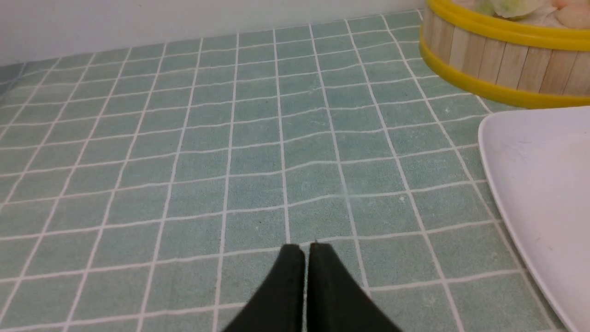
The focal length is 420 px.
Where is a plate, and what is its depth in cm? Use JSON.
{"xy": [544, 184], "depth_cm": 30.1}
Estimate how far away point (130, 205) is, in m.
0.333
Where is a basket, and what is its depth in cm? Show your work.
Position in the image: (498, 60)
Edges: (497, 101), (514, 21)
Apparent size = sqrt((514 - 497)^2 + (101 - 21)^2) = 82 px
True size ≈ 7.1 cm
Distance = focal length * true size / apparent size = 420 * 7.1 / 82 = 36.4 cm
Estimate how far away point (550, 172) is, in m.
0.309
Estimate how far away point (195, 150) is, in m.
0.379
